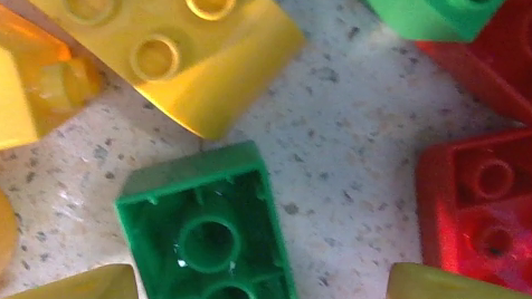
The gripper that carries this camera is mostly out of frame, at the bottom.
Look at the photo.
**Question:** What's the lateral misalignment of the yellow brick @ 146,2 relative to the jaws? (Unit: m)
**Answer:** 0.02 metres left

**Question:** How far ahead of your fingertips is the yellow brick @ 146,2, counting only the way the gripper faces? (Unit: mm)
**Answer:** 16 millimetres

